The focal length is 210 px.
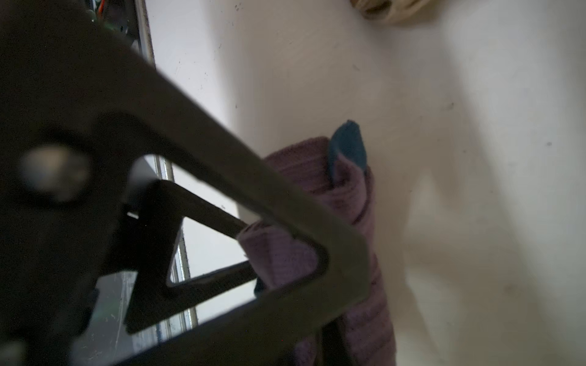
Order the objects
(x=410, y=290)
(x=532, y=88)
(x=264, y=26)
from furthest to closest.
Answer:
(x=264, y=26)
(x=410, y=290)
(x=532, y=88)

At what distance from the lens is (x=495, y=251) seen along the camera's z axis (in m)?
0.078

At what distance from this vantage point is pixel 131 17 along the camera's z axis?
0.752 feet

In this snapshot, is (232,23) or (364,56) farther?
(232,23)

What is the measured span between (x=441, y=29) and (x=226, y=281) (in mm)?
151

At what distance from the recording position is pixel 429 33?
8.7 centimetres

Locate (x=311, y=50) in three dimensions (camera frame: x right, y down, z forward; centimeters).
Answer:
(0.6, -6.9, 11.8)

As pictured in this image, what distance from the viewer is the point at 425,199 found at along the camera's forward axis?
0.090m

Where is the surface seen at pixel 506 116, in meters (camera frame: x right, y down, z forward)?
(0.075, -0.021, 0.075)

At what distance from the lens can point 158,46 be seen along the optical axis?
0.210 metres

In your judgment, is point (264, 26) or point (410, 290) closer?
point (410, 290)

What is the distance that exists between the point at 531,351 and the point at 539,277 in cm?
2.7

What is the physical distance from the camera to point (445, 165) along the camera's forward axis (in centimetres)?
8.6

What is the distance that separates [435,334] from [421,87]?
0.103 m

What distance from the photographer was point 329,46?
0.112 m

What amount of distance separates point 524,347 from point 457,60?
10.5cm

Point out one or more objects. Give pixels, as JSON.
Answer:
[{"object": "purple sock", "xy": [358, 196]}]

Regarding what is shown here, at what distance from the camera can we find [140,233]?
0.343 ft
